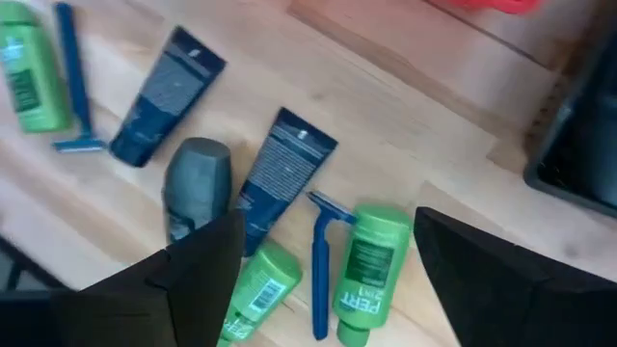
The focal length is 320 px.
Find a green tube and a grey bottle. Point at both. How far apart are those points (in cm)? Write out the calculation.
Green tube: pixel (366, 275), depth ≈ 19.6 cm
Grey bottle: pixel (196, 182), depth ≈ 19.9 cm
Offset in the image plane ≈ 12.2 cm
Depth offset = 19.9 − 19.6 = 0.3 cm
Total distance = √(offset in the image plane² + depth offset²) = √(12.2² + 0.3²) = 12.2 cm
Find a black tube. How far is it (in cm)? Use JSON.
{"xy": [280, 173], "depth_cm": 21.1}
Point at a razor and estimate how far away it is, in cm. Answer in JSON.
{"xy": [321, 259], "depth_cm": 20.9}
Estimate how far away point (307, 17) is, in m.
0.20
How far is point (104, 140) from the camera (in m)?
0.26
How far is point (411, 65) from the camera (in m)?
0.19
